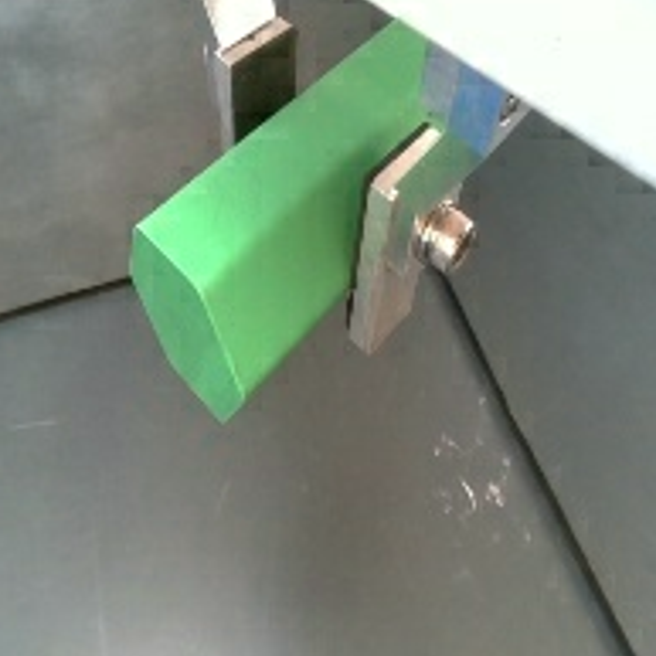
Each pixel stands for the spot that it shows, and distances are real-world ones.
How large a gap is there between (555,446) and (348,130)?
0.227 m

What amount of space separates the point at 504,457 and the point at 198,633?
0.190 metres

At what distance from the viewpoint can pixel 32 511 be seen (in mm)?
279

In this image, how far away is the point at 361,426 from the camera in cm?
32.4

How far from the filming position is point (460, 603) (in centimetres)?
27.9

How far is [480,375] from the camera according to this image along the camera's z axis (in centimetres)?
34.8

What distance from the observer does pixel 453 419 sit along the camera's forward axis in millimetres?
332

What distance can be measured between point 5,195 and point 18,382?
0.091m

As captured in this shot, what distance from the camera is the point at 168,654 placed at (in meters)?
0.252

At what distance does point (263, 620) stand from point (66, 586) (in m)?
0.105

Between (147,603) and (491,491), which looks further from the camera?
(491,491)

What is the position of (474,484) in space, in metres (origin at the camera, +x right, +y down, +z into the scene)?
(0.084, 0.068, 0.312)

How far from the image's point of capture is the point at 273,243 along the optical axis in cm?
12.0

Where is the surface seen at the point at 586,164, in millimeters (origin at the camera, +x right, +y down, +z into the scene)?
(151, -72, 331)

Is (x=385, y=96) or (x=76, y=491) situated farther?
(x=76, y=491)

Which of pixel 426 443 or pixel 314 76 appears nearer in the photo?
pixel 426 443

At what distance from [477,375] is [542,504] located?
70 millimetres

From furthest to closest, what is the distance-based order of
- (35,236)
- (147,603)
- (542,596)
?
(35,236), (542,596), (147,603)

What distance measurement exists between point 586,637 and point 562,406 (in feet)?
0.300

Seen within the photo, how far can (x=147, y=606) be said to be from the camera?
262mm

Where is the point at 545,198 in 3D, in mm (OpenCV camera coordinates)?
(133, -59, 343)

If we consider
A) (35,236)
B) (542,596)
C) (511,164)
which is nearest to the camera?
(542,596)

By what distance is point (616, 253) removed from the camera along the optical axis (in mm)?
310
